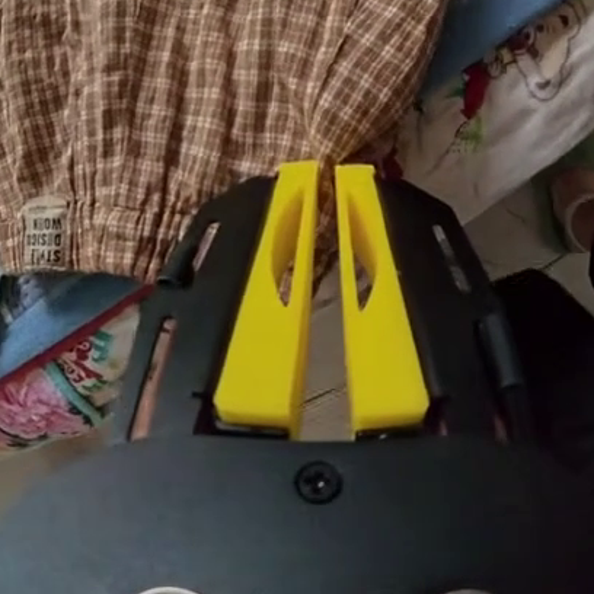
Looking through the camera, the spot at (x=505, y=121) is about 19.5 cm away.
Taking depth into account, the spot at (x=73, y=326) and the spot at (x=564, y=101) are 36.5 cm apart.
Comparing the spot at (x=73, y=326) with the spot at (x=95, y=54), the nearer to the camera is the spot at (x=95, y=54).
The range from the camera to the spot at (x=354, y=476) is 5.7 cm.
Measured in 3D, the distance from the spot at (x=505, y=121) to the spot at (x=498, y=31) is 5.2 cm.
From the lens, the spot at (x=498, y=31) is about 16.5 cm away.
The distance between the camera and the spot at (x=564, y=101) comes out to 18.3 cm.
Relative to the camera, the spot at (x=495, y=152) sits at a depth of 20.5 cm.
